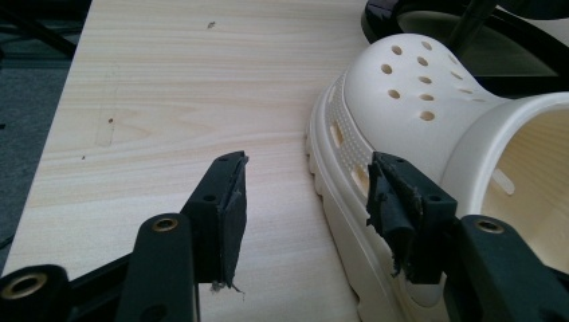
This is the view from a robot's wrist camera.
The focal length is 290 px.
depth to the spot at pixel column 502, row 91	28.1cm
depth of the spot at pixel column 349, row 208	14.4cm
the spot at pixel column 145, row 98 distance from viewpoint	21.2cm
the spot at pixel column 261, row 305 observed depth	14.0cm
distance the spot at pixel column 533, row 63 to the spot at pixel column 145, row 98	43.7cm
